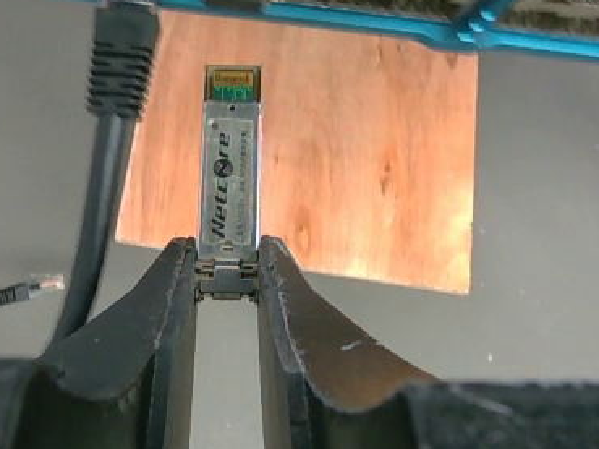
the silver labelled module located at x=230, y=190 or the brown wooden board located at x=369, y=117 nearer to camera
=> silver labelled module
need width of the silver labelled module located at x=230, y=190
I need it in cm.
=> 1.3
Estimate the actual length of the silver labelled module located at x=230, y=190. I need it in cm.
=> 5.3
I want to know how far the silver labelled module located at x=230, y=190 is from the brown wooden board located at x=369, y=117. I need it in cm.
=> 29.3
